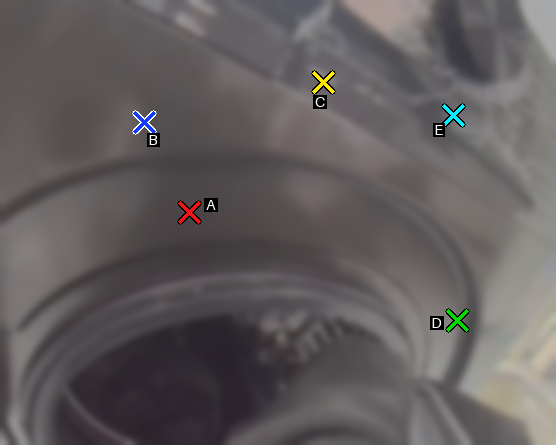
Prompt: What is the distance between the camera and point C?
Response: approx. 13.2 centimeters

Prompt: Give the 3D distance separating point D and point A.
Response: approx. 23.1 centimeters

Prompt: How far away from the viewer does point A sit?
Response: approx. 15.5 centimeters

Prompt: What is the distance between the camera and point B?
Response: approx. 12.7 centimeters

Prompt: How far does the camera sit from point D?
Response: approx. 25.0 centimeters

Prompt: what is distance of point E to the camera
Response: approx. 14.8 centimeters

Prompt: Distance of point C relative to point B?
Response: approx. 7.3 centimeters

